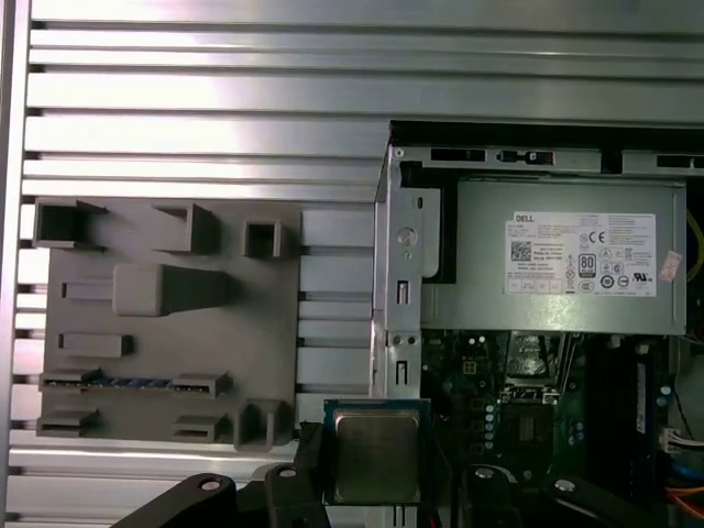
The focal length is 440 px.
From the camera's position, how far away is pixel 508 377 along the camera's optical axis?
1.172 ft

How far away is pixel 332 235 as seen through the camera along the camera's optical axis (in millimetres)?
381

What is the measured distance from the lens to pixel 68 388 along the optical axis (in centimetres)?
34.8

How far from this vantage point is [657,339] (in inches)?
13.96

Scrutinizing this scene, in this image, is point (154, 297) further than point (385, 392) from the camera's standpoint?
Yes

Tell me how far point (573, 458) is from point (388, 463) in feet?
0.931

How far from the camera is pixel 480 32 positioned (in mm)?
387

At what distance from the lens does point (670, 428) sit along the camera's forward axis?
0.336 meters

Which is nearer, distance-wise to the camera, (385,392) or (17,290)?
(385,392)

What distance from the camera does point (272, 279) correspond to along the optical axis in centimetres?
37.5

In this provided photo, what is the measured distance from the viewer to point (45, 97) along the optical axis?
390 mm

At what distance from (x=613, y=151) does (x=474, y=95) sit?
0.650ft

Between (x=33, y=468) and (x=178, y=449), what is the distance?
0.429 feet

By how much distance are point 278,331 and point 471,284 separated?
0.202m

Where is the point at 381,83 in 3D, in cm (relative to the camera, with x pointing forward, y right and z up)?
(38.6, 2.6, 16.6)

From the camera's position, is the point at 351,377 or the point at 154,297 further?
the point at 351,377

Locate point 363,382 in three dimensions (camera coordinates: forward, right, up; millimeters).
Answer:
(377, 10, -98)
